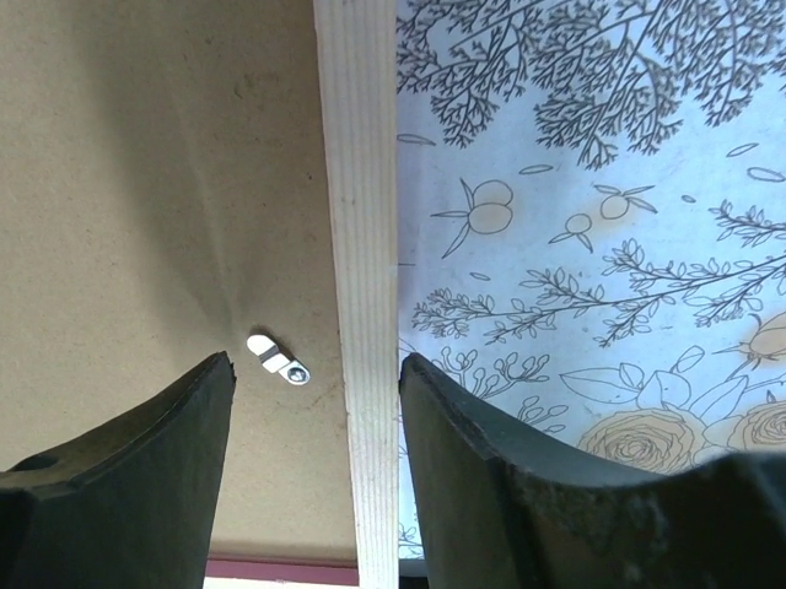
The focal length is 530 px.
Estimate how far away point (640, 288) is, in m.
0.144
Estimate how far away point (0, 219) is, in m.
0.143
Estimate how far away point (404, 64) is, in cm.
11.9
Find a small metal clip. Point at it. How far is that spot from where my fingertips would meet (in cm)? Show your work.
Where the fingertips would meet: at (314, 366), depth ≈ 14.9 cm
Small metal clip: at (278, 362), depth ≈ 16.1 cm
Ahead = object depth - fingertip depth = 16.1 - 14.9 = 1.2 cm
Right of the fingertips ≈ -1.1 cm
Down from the fingertips ≈ 0.1 cm
Distance = sqrt(ahead^2 + right^2 + down^2) = sqrt(1.2^2 + (-1.1)^2 + 0.1^2) = 1.6 cm
